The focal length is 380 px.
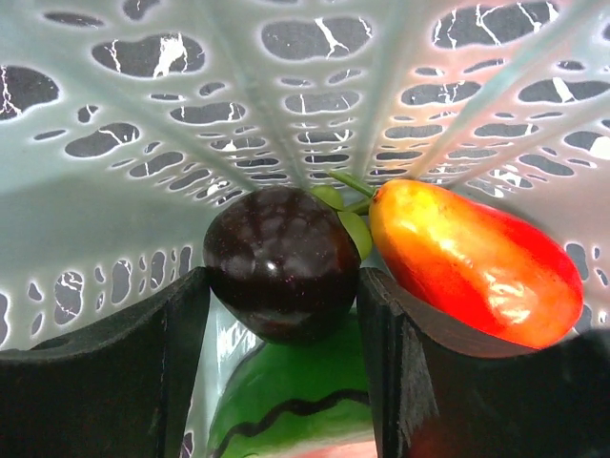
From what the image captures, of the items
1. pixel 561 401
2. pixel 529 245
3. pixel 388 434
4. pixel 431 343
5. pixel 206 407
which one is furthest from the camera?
pixel 206 407

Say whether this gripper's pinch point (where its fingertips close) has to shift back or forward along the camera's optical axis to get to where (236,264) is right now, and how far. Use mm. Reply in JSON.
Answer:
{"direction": "back", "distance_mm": 22}

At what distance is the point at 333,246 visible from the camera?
0.425 feet

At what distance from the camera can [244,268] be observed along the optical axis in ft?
0.41

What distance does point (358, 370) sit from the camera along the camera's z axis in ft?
0.46

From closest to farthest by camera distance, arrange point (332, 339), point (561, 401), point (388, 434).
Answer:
point (561, 401)
point (388, 434)
point (332, 339)

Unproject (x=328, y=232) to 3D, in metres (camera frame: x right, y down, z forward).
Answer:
(0.008, 0.000, 0.131)

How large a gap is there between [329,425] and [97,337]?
0.09 meters

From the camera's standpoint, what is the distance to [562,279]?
12.5 cm

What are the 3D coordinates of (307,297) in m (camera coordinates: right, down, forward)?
(0.001, 0.022, 0.126)

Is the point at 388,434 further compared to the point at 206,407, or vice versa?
the point at 206,407

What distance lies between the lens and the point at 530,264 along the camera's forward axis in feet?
0.41

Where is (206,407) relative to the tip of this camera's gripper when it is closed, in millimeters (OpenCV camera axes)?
(-40, 68, 32)

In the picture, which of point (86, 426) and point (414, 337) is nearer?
point (86, 426)

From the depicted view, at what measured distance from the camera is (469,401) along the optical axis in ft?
0.20

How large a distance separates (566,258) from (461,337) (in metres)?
0.08

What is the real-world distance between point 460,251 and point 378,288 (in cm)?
3.3

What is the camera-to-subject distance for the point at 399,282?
14.6cm

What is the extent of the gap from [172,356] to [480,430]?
0.255 feet

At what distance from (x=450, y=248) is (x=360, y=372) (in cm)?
5.6

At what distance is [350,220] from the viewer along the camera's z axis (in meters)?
0.15

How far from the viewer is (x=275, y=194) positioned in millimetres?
138

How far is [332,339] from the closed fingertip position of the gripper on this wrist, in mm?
35

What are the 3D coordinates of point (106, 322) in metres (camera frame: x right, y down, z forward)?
(-0.048, 0.021, 0.089)

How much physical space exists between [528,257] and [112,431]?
0.13m

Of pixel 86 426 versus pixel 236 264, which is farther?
pixel 236 264

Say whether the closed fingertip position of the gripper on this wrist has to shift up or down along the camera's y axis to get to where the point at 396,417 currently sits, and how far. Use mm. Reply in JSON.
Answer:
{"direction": "down", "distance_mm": 32}
